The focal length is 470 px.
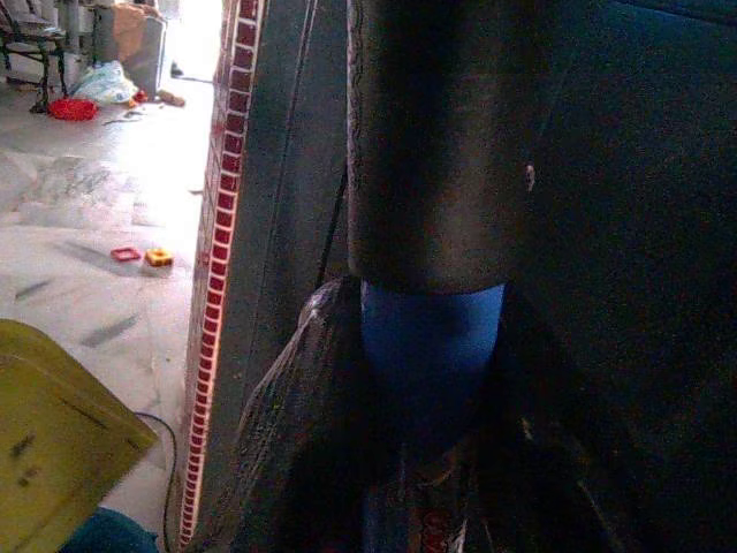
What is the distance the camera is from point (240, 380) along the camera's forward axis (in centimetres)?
50.6

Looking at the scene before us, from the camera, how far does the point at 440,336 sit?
6.2 centimetres

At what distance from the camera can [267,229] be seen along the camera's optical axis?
1.364 ft

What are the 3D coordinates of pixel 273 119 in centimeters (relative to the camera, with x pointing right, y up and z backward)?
(-7.6, 11.9, -36.8)

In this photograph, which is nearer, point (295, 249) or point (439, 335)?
point (439, 335)

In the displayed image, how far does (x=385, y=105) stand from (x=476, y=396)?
4.2 cm

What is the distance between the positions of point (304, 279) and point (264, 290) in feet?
0.13

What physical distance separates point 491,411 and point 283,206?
0.36 meters

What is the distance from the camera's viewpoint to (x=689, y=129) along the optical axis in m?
0.31

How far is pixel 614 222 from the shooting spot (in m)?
0.34

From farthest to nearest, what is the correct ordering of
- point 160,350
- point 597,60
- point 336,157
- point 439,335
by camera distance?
point 160,350, point 336,157, point 597,60, point 439,335

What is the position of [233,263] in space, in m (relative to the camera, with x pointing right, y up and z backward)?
(-0.125, 0.006, -0.428)

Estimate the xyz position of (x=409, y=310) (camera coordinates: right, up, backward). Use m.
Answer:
(0.005, -0.005, -0.061)

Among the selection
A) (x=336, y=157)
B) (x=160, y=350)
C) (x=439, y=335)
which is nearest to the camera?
(x=439, y=335)

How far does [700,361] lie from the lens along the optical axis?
347mm

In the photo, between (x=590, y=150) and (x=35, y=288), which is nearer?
(x=590, y=150)

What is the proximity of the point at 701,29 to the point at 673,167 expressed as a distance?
8.3 cm

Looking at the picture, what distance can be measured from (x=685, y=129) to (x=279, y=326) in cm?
37.1

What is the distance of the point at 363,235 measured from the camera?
0.06 m

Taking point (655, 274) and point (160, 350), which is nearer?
point (655, 274)

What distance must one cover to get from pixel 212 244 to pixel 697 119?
1.246ft

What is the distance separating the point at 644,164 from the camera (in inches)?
12.70

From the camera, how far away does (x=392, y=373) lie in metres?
0.07
